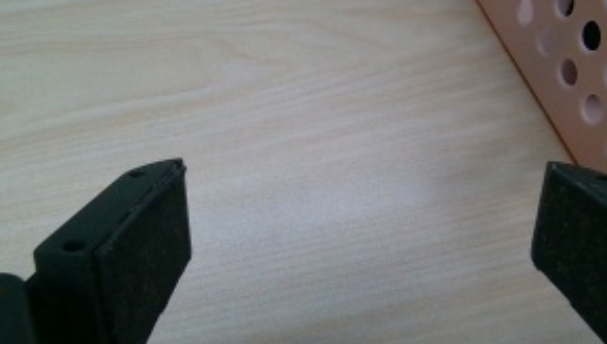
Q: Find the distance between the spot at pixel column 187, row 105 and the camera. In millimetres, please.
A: Approximately 174mm.
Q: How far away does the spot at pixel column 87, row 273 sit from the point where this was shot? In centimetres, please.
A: 6.7cm from the camera.
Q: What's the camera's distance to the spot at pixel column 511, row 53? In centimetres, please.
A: 17.4cm, roughly.
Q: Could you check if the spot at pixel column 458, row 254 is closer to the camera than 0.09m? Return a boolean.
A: false
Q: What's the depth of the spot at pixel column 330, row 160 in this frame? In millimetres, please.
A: 160mm or so.
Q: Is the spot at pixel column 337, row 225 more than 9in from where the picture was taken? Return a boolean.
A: false
